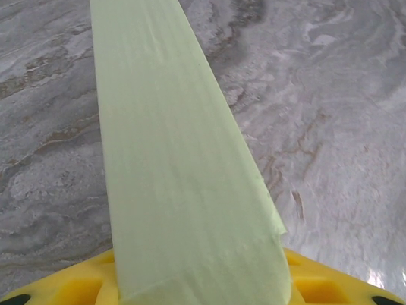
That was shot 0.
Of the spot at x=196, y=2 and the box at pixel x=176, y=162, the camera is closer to the box at pixel x=176, y=162.
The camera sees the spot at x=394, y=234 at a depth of 8.6 inches.
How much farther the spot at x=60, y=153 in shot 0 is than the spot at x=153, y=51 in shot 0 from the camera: 5.9 inches.
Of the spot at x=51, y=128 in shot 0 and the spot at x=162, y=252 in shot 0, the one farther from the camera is the spot at x=51, y=128 in shot 0.
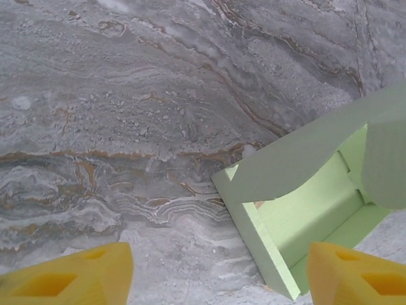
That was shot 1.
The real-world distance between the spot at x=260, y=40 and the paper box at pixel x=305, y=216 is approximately 7.4 inches.
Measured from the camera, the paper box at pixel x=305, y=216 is 10.0 inches away.
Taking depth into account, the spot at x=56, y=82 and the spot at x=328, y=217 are 10.2 inches apart.
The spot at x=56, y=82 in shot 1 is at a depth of 8.2 inches.
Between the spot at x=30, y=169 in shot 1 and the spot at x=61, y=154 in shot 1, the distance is 0.8 inches.
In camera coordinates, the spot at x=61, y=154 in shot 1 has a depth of 7.7 inches.
